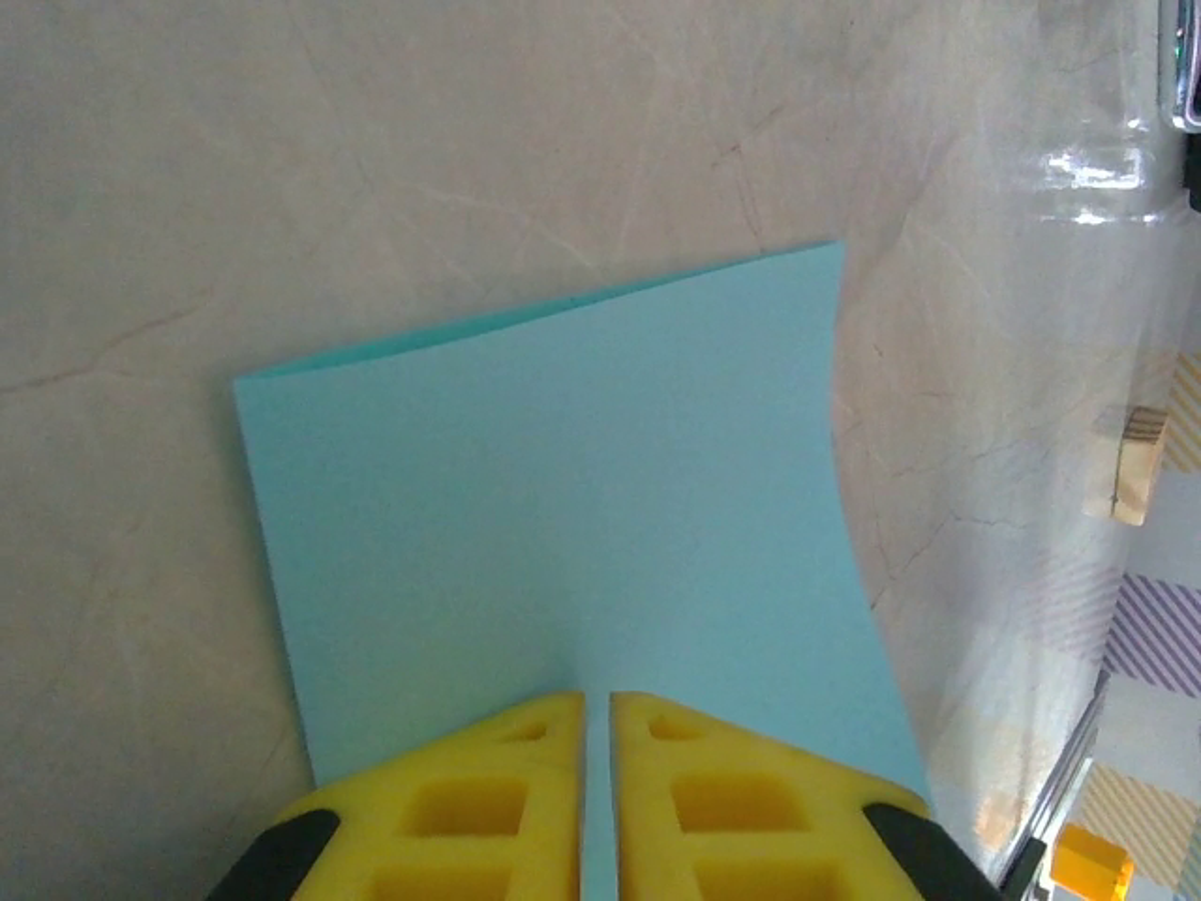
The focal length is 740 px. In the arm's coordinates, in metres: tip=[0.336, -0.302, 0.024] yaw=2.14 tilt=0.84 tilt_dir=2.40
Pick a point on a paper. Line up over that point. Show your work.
Paper: pixel (577, 492)
Going straight down, the gripper lands at: (570, 717)
Gap right in the picture ≈ 0.001 m
Gap up in the picture ≈ 0.031 m
Picture right, in the arm's axes = (cos(yaw), sin(yaw)) = (cos(2.14), sin(2.14)) = (-0.539, 0.842)
Picture up, in the arm's axes = (-sin(yaw), cos(yaw)) = (-0.842, -0.539)
Move = gap right × picture right + gap up × picture up = 0.001 × (-0.539, 0.842) + 0.031 × (-0.842, -0.539) = (-0.027, -0.016) m
New position = tip + move = (0.336, -0.302) + (-0.027, -0.016) = (0.309, -0.318) m
Length of the move = √((-0.027)² + (-0.016)²) = 0.031 m
Lined up already (within 0.02 m)? 0.031 ≥ 0.02, so no
